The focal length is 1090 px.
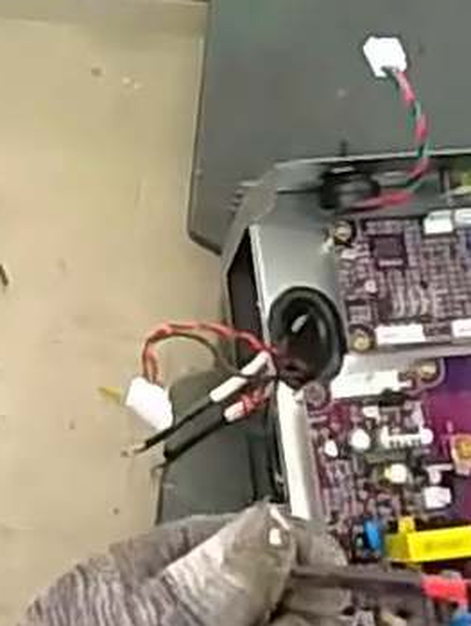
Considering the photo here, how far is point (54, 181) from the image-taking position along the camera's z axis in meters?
0.746

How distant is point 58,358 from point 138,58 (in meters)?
0.223

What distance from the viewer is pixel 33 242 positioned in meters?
0.736

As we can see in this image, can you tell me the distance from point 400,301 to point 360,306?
0.017 meters

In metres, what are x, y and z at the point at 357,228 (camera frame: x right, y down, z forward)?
(0.055, -0.039, 0.498)

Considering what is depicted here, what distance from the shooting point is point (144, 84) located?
765 mm

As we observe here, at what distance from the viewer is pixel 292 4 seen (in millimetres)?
721

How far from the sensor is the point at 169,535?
35.6 centimetres

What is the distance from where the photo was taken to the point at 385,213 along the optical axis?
1.644ft

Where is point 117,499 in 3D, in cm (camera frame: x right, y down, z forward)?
(-7.5, 11.5, 70.3)

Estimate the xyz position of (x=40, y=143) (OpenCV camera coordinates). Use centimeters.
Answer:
(-13.7, -11.8, 74.9)

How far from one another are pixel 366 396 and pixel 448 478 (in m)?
0.047

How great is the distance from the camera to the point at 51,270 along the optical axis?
0.734m

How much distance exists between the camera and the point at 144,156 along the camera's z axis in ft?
2.487

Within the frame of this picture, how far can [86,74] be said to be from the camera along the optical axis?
763 mm
